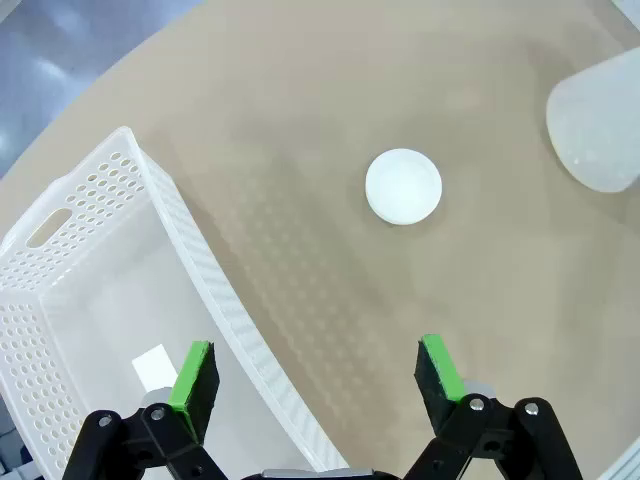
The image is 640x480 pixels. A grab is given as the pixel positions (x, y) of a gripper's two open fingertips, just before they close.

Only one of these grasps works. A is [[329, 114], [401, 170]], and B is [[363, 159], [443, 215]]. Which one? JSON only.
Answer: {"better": "B", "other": "finger_hits_object"}

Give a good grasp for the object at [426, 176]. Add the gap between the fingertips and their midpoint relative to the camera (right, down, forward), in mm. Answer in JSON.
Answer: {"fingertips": [[355, 167], [450, 209]], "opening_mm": 75, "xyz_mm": [60, -42, 252]}

